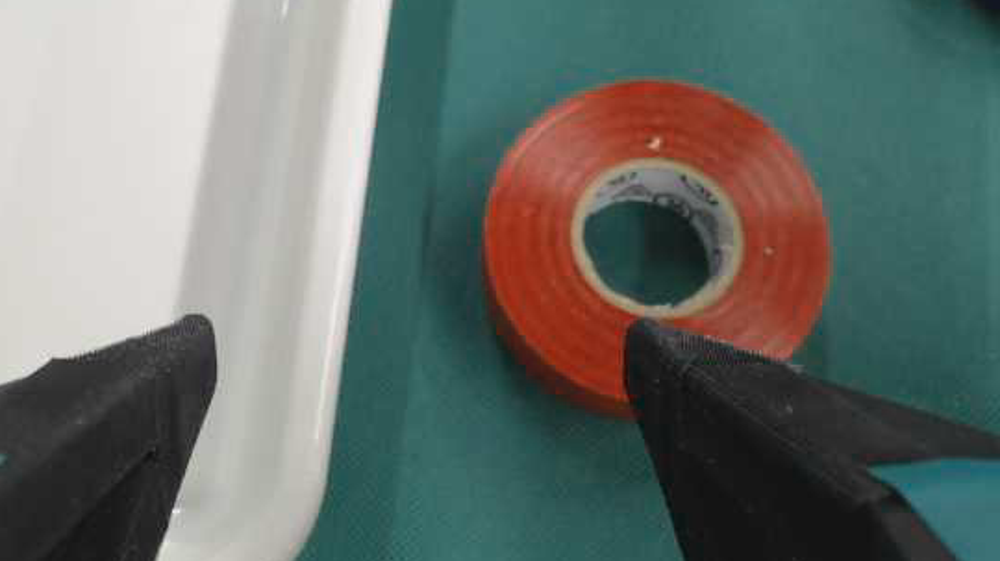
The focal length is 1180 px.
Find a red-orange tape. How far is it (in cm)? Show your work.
Location: (676, 147)
Opposite edges: (491, 298), (810, 178)
Size in pixels = √((810 − 491)² + (298 − 178)²) = 341 px
Real size ≈ 7.5 cm
Depth = focal length × real size / size in pixels = 1180 × 7.5 / 341 = 26.0 cm
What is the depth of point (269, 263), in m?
0.249
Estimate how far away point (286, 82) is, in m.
0.274
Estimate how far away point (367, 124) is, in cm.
23.2
